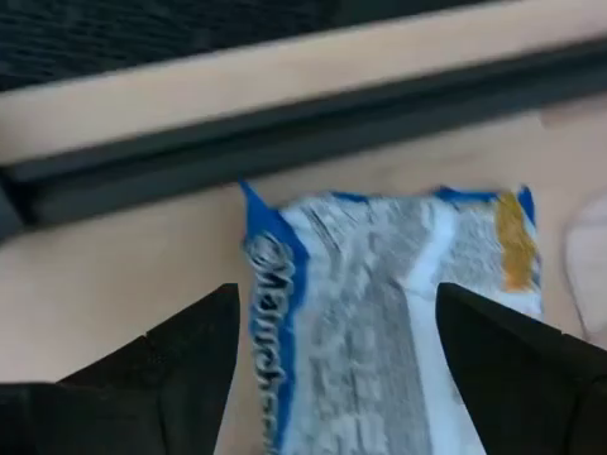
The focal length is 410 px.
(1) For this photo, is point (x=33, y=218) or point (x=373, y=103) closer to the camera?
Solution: point (x=33, y=218)
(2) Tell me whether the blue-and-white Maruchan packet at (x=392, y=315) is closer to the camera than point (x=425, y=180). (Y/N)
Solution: Y
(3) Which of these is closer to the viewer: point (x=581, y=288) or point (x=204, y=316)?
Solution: point (x=204, y=316)
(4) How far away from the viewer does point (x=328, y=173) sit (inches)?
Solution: 6.3
